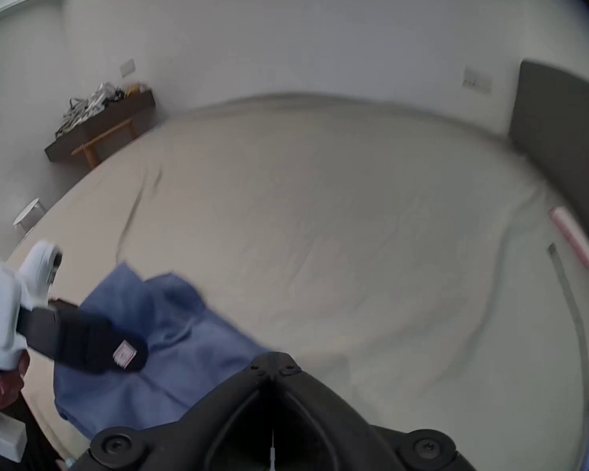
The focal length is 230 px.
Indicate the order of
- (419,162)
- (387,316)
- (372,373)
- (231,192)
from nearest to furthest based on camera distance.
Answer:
(372,373) < (387,316) < (231,192) < (419,162)

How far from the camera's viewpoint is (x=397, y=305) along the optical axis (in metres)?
0.224

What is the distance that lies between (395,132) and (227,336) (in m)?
0.697

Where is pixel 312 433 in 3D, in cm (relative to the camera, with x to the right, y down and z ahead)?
(0.7, 6.2, 5.3)

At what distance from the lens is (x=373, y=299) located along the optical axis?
0.762 ft

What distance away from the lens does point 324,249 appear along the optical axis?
0.950 feet

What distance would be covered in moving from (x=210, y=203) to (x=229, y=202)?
0.038 m

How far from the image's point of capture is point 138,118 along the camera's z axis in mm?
1350

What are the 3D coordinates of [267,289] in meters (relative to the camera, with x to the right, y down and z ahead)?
(-0.031, 0.061, 0.250)

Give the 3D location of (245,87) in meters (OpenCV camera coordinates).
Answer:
(-0.269, -0.884, 1.132)

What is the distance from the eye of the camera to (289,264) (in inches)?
10.82

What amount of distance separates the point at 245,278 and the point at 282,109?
842 millimetres

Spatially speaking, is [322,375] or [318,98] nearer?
[322,375]

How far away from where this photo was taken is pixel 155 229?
0.348 meters

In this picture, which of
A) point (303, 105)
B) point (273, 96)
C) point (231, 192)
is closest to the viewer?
point (231, 192)

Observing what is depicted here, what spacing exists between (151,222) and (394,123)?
0.787 metres

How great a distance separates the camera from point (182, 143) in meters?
0.683

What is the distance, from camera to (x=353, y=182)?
40.3 cm

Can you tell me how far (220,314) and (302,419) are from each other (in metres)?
0.189

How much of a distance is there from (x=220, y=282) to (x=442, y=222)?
0.344m

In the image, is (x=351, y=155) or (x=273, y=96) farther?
(x=273, y=96)

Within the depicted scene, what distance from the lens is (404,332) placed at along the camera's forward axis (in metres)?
0.201

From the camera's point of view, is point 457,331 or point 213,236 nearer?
point 457,331
